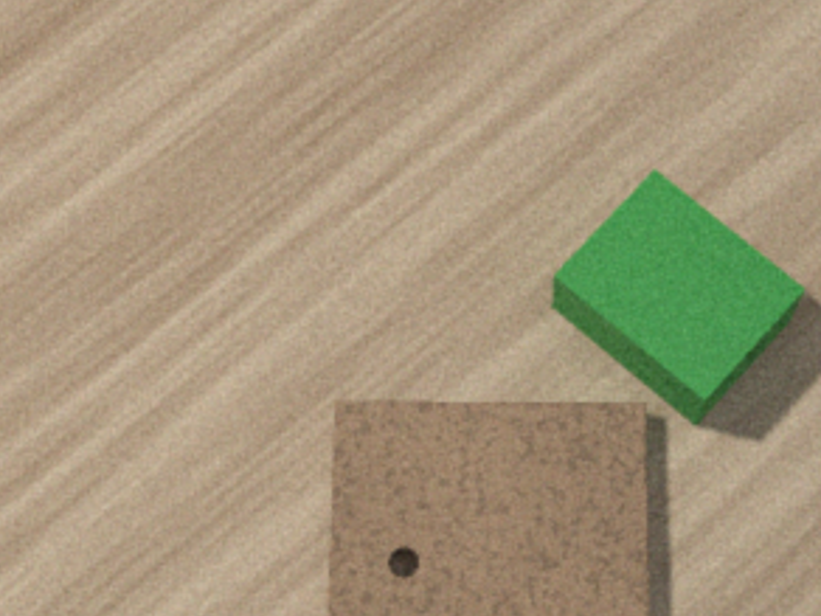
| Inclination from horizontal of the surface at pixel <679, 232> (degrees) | 0° |
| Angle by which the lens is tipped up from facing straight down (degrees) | 21° |
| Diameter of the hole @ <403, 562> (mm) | 8 mm |
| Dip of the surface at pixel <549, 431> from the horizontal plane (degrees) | 0° |
